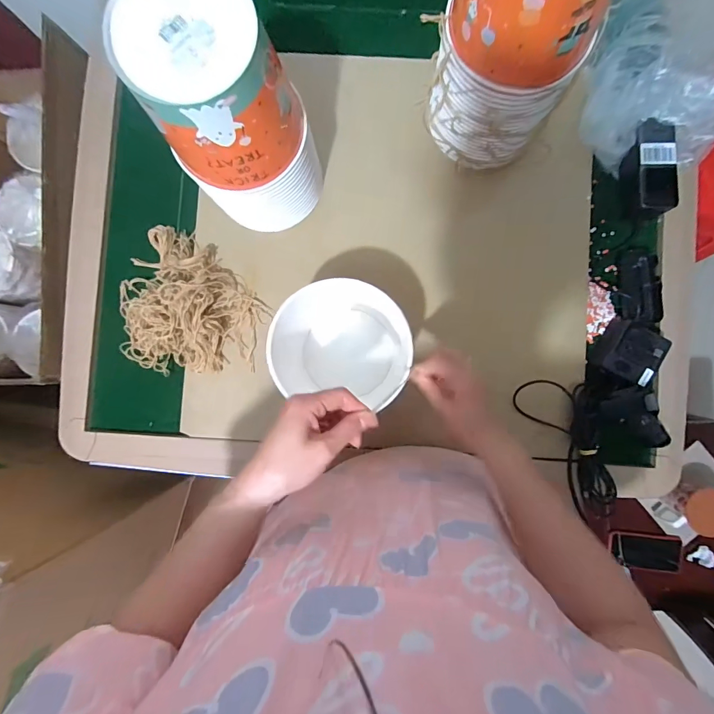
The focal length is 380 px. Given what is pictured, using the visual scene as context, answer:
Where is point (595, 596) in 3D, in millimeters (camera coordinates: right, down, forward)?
(217, 217, 339)

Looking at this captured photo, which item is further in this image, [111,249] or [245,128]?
[111,249]

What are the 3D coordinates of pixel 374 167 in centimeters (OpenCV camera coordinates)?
(3.1, -31.4, 62.3)

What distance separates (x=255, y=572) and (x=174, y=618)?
7.2 centimetres

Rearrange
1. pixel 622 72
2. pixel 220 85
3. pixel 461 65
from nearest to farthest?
pixel 220 85 → pixel 461 65 → pixel 622 72

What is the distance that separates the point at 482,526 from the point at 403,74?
23.83 inches

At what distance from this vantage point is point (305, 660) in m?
0.223

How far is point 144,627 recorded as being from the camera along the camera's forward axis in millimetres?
300

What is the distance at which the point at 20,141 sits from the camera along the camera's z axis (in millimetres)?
918

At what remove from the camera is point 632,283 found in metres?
0.555

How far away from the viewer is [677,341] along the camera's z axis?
54.0 centimetres

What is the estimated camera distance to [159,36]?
0.336 meters

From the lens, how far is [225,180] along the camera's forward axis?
0.435 m

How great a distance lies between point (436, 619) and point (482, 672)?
0.122 feet

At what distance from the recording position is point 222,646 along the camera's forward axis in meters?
0.239

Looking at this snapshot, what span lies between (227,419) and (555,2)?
2.002ft

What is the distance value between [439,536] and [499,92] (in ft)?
1.520

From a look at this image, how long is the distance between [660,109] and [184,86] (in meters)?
0.624

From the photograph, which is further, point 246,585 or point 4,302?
point 4,302

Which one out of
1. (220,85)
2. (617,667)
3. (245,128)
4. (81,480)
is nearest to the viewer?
(617,667)

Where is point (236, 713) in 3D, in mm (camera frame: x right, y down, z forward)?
(-60, 180, 202)

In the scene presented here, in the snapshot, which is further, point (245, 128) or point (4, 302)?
point (4, 302)

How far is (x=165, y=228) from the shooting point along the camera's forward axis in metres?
0.590
